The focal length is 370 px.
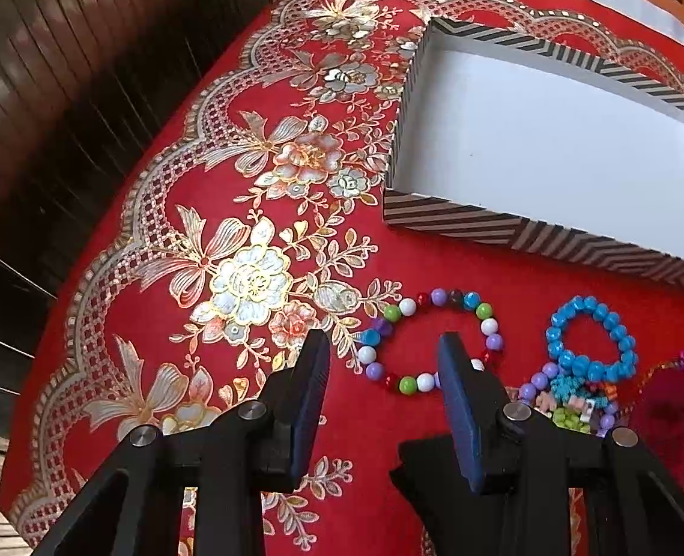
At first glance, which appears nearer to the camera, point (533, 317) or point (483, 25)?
point (533, 317)

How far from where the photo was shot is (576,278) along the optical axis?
20.3cm

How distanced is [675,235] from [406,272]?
0.228 metres

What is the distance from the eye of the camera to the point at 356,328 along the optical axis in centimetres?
20.6

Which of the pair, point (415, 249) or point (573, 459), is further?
point (415, 249)

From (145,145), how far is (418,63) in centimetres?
36.6

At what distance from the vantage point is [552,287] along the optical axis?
203mm

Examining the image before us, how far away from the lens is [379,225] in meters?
0.232

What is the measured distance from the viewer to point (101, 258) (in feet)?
0.802

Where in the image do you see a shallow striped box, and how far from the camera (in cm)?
(513, 229), 19.2 cm

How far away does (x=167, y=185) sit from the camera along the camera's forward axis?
0.873 feet

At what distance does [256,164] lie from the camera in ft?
0.870

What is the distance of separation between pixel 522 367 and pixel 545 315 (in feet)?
0.118

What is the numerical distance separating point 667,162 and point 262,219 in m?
0.363

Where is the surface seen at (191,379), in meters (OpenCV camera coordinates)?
(-0.090, 0.061, 0.202)

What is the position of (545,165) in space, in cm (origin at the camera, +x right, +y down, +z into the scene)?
(15.3, -8.5, 24.1)

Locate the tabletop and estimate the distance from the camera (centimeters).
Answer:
(363, 553), 15.5 centimeters

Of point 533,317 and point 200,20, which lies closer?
point 533,317

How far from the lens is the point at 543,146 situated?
0.815 feet

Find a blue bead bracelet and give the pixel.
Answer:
(591, 343)

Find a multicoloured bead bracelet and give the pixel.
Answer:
(432,340)
